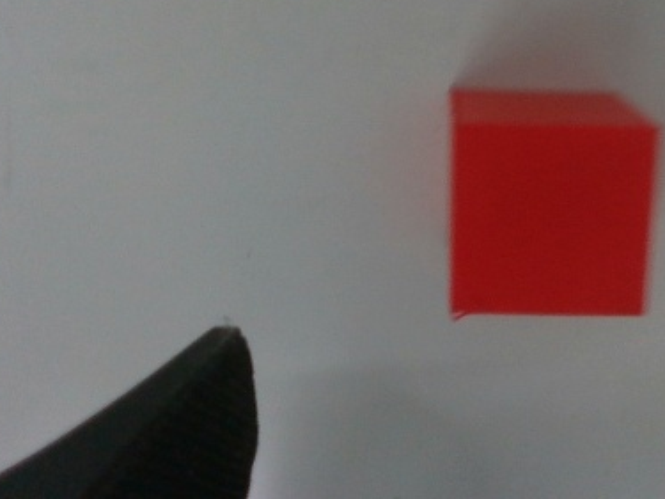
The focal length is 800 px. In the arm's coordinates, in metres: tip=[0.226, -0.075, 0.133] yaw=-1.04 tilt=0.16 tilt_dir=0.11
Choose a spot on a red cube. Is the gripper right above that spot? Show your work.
Red cube: at (550, 203)
Going straight down, the gripper lands at: (461, 258)
Offset right in the image ≈ 0.021 m
Offset up in the image ≈ 0.013 m
Image right, in the arm's axes = (cos(yaw), sin(yaw)) = (cos(-1.04), sin(-1.04)) = (0.506, -0.862)
Image up, in the arm's axes = (-sin(yaw), cos(yaw)) = (0.862, 0.506)
Move = offset right · image right + offset up · image up = 0.021 · (0.506, -0.862) + 0.013 · (0.862, 0.506) = (0.022, -0.012) m
Goal = tip + move = (0.226, -0.075) + (0.022, -0.012) = (0.248, -0.087) m
Distance to move = √(0.022² + (-0.012)²) = 0.025 m
Lined up (within 0.02 m)? 0.025 ≥ 0.02, so no
